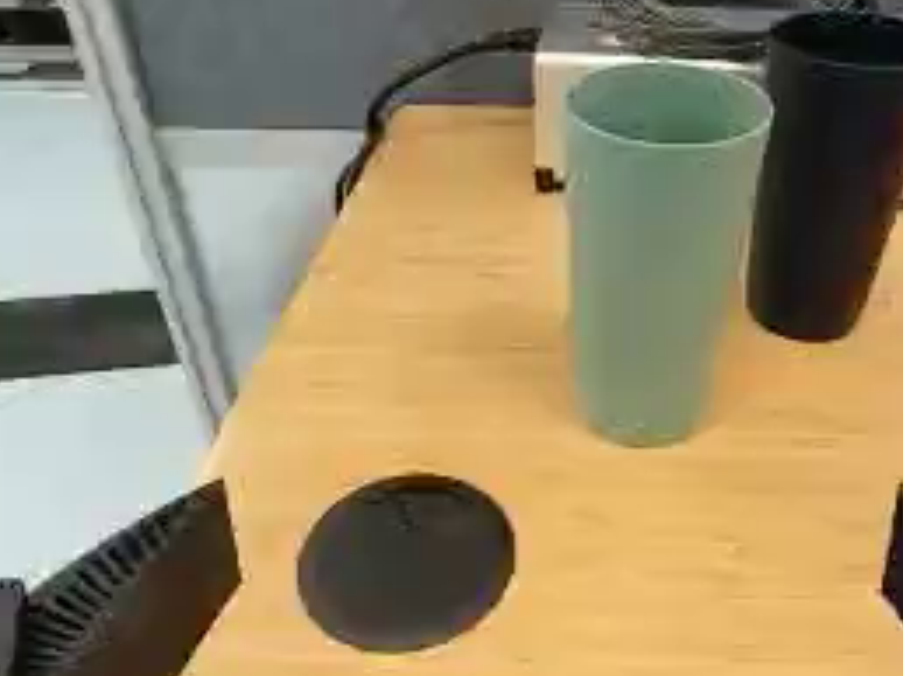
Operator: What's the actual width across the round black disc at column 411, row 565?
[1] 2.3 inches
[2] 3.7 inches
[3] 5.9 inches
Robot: 2
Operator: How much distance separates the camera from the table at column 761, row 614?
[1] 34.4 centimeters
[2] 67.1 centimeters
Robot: 1
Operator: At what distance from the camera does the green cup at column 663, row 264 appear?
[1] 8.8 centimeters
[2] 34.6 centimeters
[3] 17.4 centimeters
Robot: 2
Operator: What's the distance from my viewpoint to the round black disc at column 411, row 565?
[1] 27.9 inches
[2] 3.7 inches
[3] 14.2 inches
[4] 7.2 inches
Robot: 3
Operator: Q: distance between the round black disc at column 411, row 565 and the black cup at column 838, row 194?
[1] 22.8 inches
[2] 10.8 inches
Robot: 2
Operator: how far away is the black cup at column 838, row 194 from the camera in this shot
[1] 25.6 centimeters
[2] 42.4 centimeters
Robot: 2
